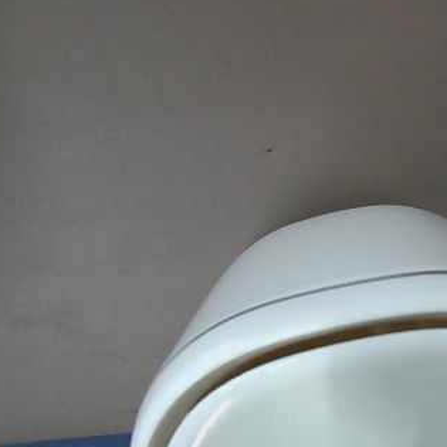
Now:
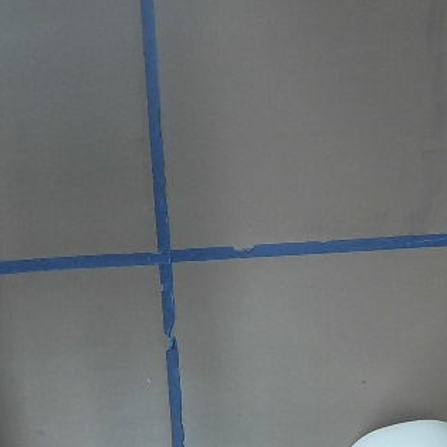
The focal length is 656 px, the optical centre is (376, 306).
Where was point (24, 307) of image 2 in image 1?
out of view
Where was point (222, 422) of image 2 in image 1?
out of view
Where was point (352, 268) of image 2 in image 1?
out of view
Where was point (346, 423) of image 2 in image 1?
[237, 231]
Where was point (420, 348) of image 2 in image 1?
[376, 79]
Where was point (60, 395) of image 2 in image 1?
out of view
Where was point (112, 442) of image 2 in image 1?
out of view
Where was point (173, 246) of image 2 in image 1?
out of view
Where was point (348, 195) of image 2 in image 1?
out of view
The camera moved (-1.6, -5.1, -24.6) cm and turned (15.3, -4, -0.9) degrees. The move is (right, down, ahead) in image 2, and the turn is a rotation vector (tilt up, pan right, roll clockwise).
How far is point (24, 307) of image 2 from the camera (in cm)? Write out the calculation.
Match in image 1: out of view, so can't triangulate
Estimated depth ≈ 51.3 cm
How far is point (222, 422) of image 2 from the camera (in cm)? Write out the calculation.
Match in image 1: out of view, so can't triangulate
Estimated depth ≈ 52.4 cm
